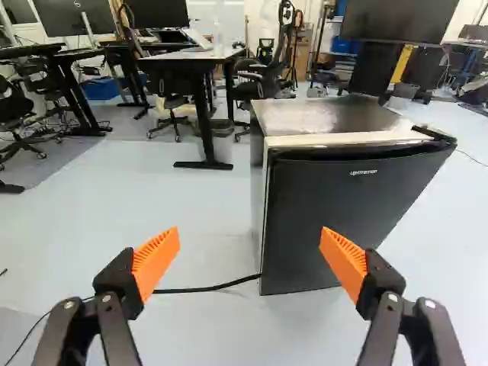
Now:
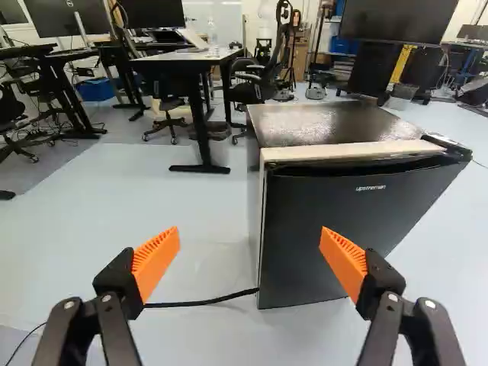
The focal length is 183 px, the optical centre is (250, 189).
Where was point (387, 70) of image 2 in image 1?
[388, 70]
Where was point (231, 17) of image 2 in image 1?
[234, 18]
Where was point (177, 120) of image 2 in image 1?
[181, 118]
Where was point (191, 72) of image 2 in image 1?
[195, 70]
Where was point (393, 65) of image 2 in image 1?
[394, 64]
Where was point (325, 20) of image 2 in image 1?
[326, 20]
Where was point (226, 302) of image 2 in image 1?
[229, 288]
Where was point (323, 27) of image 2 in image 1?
[325, 27]
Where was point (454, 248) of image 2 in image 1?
[451, 241]
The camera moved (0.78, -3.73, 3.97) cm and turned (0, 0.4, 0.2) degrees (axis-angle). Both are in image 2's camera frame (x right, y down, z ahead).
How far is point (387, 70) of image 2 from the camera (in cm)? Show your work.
Same point in image 1: (388, 70)
Lens distortion: small
With the camera's turn undone = (388, 70) rotated by (0, -0.4, -0.2) degrees = (386, 70)
Parallax in x = 386 - 387 = -1 px, too small to triangulate
Depth by eye ≈ 303.2 cm
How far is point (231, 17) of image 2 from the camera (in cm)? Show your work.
Same point in image 1: (234, 18)
Lens distortion: small
With the camera's turn undone = (234, 18) rotated by (0, -0.4, -0.2) degrees = (232, 18)
Parallax in x = 232 - 231 = 1 px, too small to triangulate
Depth by eye ≈ 350.2 cm
